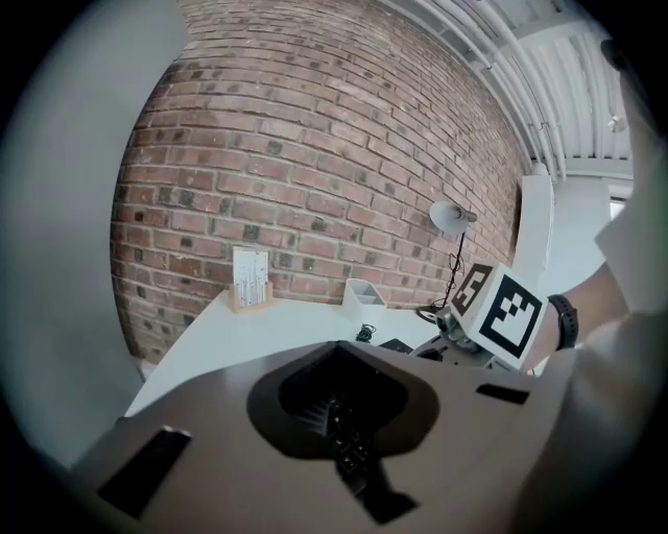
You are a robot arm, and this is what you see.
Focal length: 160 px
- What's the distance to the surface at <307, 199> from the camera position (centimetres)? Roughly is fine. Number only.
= 40
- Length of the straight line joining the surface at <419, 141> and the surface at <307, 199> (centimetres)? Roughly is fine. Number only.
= 48
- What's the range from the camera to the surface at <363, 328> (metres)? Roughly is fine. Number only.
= 0.35
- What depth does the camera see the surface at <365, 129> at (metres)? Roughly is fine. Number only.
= 0.39
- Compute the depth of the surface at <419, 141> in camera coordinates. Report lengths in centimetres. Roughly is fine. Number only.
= 45
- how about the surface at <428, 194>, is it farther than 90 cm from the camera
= no
